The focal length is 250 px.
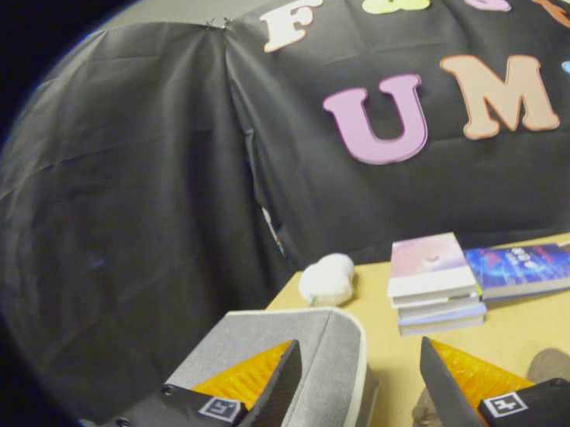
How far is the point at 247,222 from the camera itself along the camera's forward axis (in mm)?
895

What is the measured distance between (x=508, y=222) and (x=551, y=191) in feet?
0.697

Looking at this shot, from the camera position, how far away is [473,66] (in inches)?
20.08

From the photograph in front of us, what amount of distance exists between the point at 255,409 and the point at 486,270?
0.526m

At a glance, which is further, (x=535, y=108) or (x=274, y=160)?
(x=274, y=160)

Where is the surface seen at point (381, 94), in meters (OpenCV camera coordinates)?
(0.271, -0.454, 0.704)

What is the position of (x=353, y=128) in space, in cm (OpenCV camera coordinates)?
(20.6, -33.2, 78.9)

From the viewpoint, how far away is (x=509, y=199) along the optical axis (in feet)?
1.909

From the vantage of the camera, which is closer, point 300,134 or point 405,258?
point 405,258

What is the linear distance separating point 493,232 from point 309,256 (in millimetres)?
704

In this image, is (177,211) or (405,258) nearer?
(405,258)

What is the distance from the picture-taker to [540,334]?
0.700ft

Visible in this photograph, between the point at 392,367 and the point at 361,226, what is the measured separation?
0.611m

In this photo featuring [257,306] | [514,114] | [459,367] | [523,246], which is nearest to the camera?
[459,367]

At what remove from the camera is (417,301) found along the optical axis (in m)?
0.385

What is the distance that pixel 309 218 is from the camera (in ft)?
3.128

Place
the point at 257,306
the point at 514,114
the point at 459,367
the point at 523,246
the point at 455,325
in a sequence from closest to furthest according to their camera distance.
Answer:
the point at 459,367, the point at 455,325, the point at 523,246, the point at 514,114, the point at 257,306

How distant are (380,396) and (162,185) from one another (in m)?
0.732

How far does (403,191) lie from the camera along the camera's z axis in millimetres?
769

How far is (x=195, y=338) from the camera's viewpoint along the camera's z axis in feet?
2.000

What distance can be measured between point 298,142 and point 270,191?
23.4 cm

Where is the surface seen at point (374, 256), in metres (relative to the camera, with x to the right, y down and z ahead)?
(0.326, 0.180, 0.883)

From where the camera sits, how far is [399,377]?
0.300m
